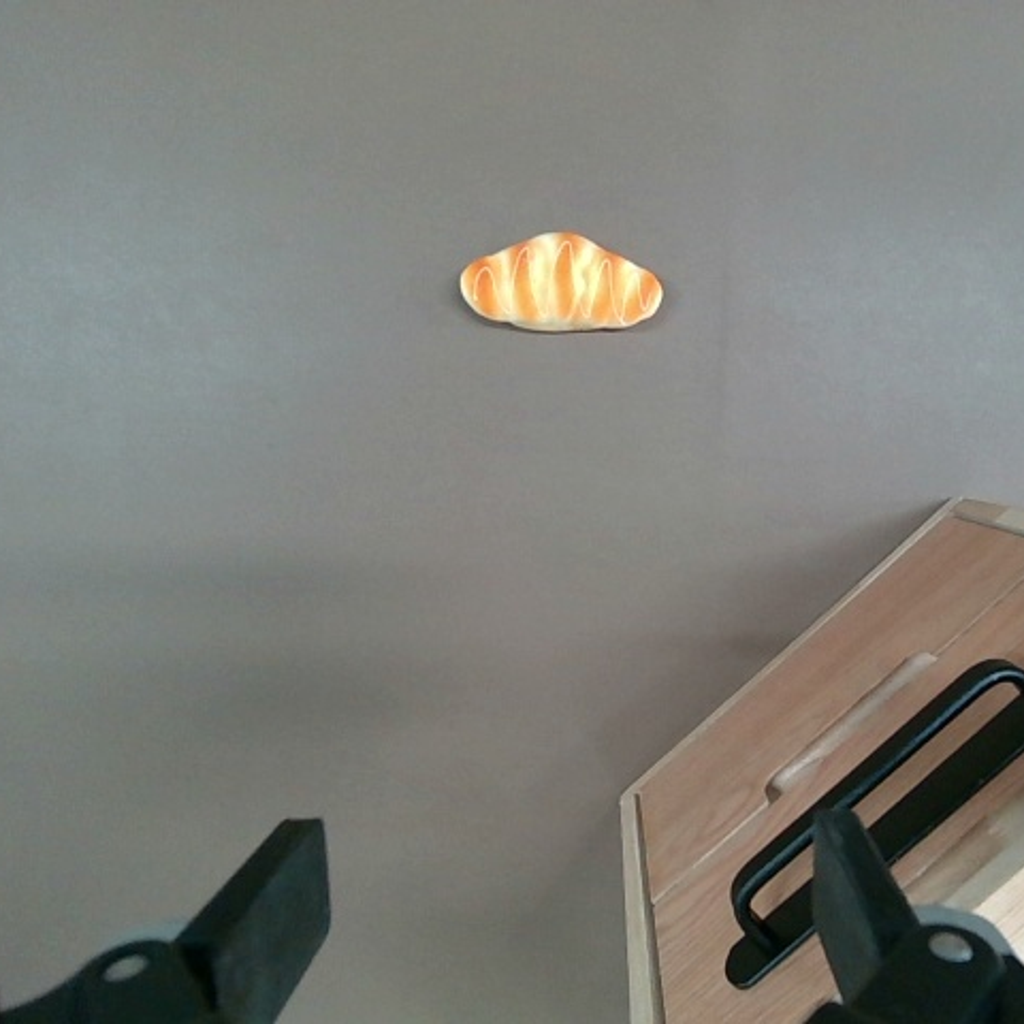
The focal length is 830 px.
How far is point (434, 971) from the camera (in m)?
0.624
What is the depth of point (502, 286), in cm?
53.7
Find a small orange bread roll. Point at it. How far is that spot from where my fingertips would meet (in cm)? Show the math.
Where the fingertips would meet: pixel (565, 789), depth ≈ 16.3 cm
Small orange bread roll: pixel (562, 282), depth ≈ 53.8 cm
Forward = object depth − fingertip depth = 53.8 − 16.3 = 37.5 cm
Right of the fingertips ≈ -3.0 cm
Down from the fingertips ≈ -20.9 cm
Straight-line distance = √(forward² + right² + down²) = √(37.5² + (-3.0)² + (-20.9)²) = 43.0 cm
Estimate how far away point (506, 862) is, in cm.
61.2
